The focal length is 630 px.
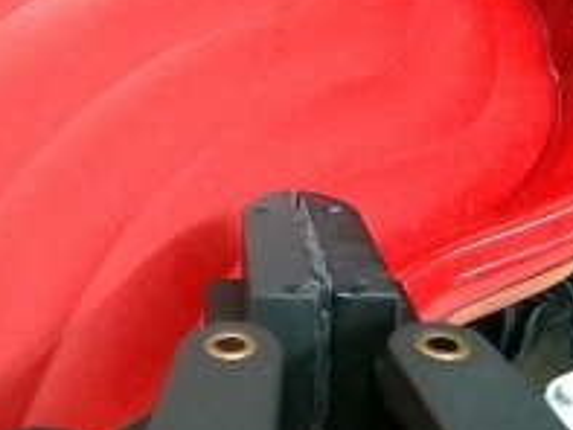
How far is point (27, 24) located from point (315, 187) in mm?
63

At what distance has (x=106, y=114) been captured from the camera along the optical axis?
113mm

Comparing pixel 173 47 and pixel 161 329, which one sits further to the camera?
pixel 173 47

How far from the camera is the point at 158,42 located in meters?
0.123

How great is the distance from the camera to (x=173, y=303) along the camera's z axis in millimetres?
102

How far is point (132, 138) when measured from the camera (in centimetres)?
11.5

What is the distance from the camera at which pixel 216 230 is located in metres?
0.109

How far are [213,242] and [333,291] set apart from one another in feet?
0.107

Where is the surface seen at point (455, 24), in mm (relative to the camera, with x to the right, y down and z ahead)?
(42, -48, 165)

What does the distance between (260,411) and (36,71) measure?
0.076 metres

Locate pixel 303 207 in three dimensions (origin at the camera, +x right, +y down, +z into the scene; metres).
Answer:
(0.003, -0.001, 0.104)

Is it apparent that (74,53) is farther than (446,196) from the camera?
No

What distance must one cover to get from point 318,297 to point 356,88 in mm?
74

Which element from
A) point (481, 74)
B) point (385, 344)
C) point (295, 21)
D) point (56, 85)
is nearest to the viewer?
point (385, 344)

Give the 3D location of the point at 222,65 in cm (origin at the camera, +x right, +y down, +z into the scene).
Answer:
(-1.3, -3.0, 12.9)

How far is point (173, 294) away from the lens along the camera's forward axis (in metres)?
0.103

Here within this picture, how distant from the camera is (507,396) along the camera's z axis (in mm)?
66

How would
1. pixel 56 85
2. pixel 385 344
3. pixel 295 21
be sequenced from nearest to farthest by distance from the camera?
pixel 385 344 → pixel 56 85 → pixel 295 21

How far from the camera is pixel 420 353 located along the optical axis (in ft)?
0.242

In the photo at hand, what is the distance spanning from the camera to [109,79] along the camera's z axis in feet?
0.381

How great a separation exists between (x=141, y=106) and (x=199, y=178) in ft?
0.057

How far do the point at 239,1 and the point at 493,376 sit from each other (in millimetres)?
94
